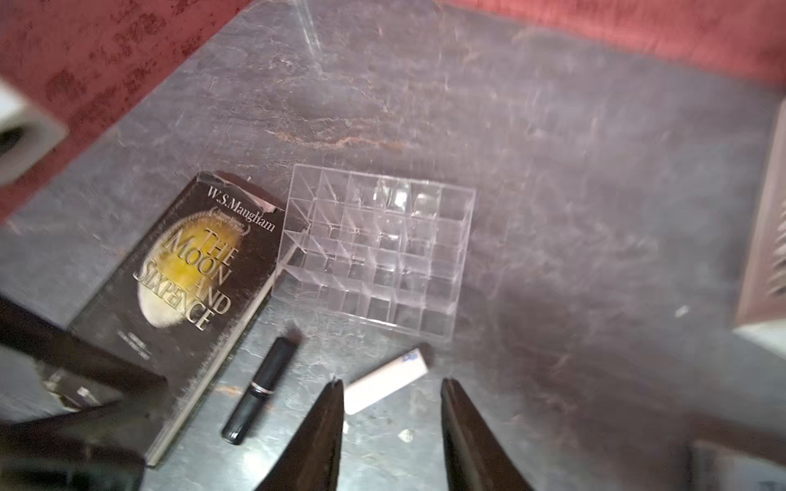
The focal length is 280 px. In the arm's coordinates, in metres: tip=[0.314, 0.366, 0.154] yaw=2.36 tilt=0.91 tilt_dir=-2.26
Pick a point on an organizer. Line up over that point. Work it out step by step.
Organizer: at (375, 237)
Where the gripper would land: (409, 387)
Gap right in the image ≈ -0.031 m
Gap up in the image ≈ 0.123 m
Image right, in the arm's axes = (cos(yaw), sin(yaw)) = (cos(2.36), sin(2.36)) = (-0.710, 0.704)
Image up, in the arm's axes = (-sin(yaw), cos(yaw)) = (-0.704, -0.710)
Move = gap right * image right + gap up * image up = -0.031 * (-0.710, 0.704) + 0.123 * (-0.704, -0.710) = (-0.065, -0.109) m
New position = tip + move = (0.314, 0.366) + (-0.065, -0.109) = (0.249, 0.257) m
Distance to move = sqrt((-0.065)^2 + (-0.109)^2) = 0.127 m
Lined up before the move (within 0.02 m)? 0.127 >= 0.02, so no
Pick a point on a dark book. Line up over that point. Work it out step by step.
Dark book: at (176, 304)
Where the gripper would land: (409, 387)
Gap right in the image ≈ -0.206 m
Gap up in the image ≈ 0.060 m
Image right, in the arm's axes = (cos(yaw), sin(yaw)) = (cos(2.36), sin(2.36)) = (-0.710, 0.704)
Image up, in the arm's axes = (-sin(yaw), cos(yaw)) = (-0.704, -0.710)
Move = gap right * image right + gap up * image up = -0.206 * (-0.710, 0.704) + 0.060 * (-0.704, -0.710) = (0.104, -0.188) m
New position = tip + move = (0.314, 0.366) + (0.104, -0.188) = (0.418, 0.178) m
Distance to move = sqrt(0.104^2 + (-0.188)^2) = 0.215 m
Lined up before the move (within 0.02 m)? 0.215 >= 0.02, so no
